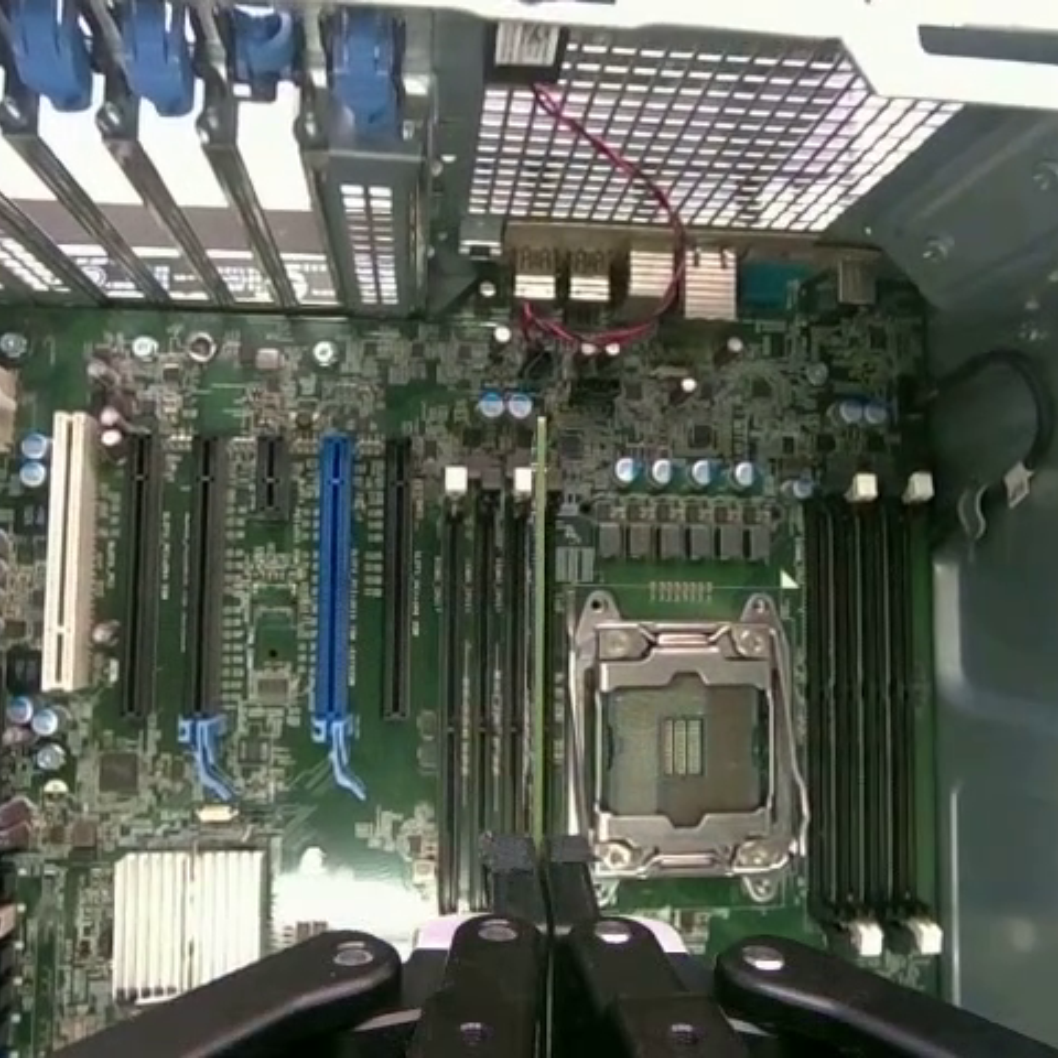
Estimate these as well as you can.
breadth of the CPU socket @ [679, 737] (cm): 7.9
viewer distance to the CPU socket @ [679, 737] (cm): 29.0
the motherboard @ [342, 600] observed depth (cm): 28.2
